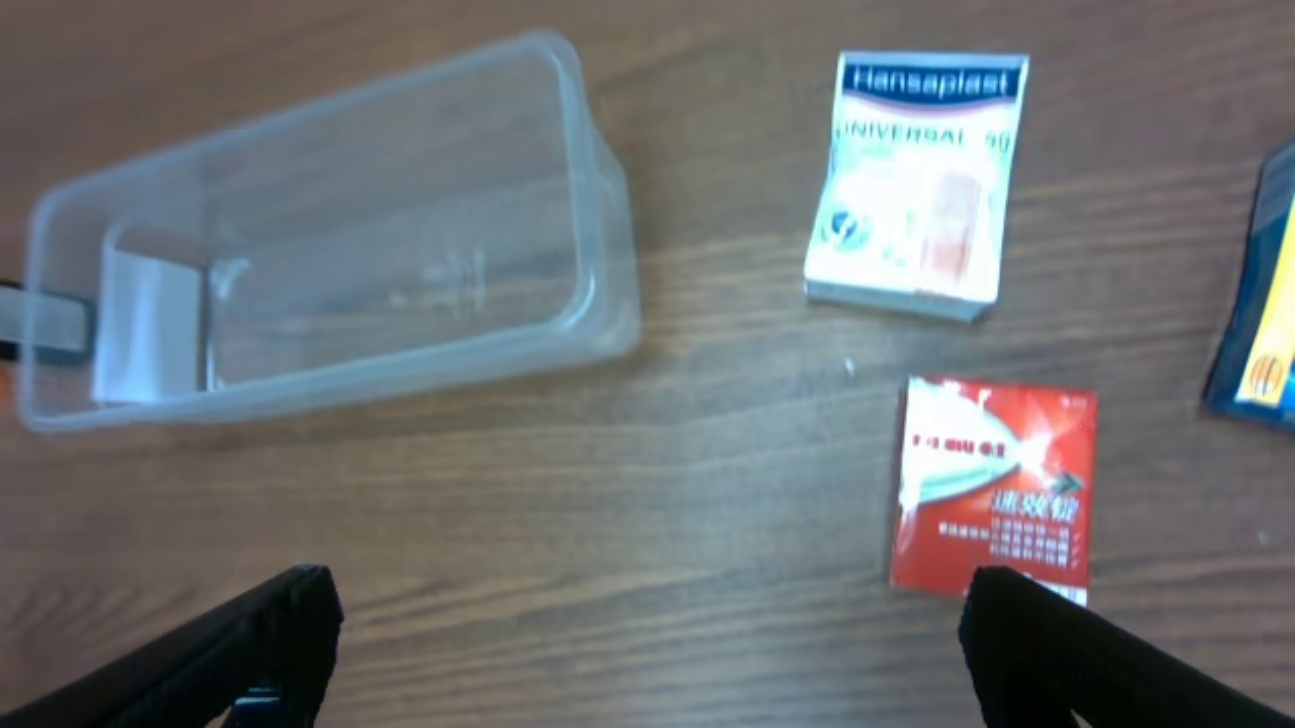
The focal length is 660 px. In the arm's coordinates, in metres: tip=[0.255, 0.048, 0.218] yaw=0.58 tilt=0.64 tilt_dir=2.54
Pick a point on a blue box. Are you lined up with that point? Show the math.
Blue box: at (1265, 306)
Going straight down, the gripper lands at: (774, 507)
Gap right in the image ≈ 0.185 m
Gap up in the image ≈ 0.078 m
Image right, in the arm's axes = (cos(yaw), sin(yaw)) = (cos(0.58), sin(0.58)) = (0.836, 0.548)
Image up, in the arm's axes = (-sin(yaw), cos(yaw)) = (-0.548, 0.836)
Move = gap right * image right + gap up * image up = 0.185 * (0.836, 0.548) + 0.078 * (-0.548, 0.836) = (0.112, 0.167) m
New position = tip + move = (0.255, 0.048) + (0.112, 0.167) = (0.367, 0.215) m
Distance to move = sqrt(0.112^2 + 0.167^2) = 0.201 m
Lined up (within 0.02 m)? 0.201 >= 0.02, so no
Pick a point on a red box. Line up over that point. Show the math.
Red box: at (998, 488)
Going straight down, the gripper lands at: (774, 507)
Gap right in the image ≈ 0.091 m
Gap up in the image ≈ 0.011 m
Image right, in the arm's axes = (cos(yaw), sin(yaw)) = (cos(0.58), sin(0.58)) = (0.836, 0.548)
Image up, in the arm's axes = (-sin(yaw), cos(yaw)) = (-0.548, 0.836)
Move = gap right * image right + gap up * image up = 0.091 * (0.836, 0.548) + 0.011 * (-0.548, 0.836) = (0.070, 0.059) m
New position = tip + move = (0.255, 0.048) + (0.070, 0.059) = (0.325, 0.107) m
Distance to move = sqrt(0.070^2 + 0.059^2) = 0.092 m
Lined up to begin with (within 0.02 m)? 0.092 >= 0.02, so no
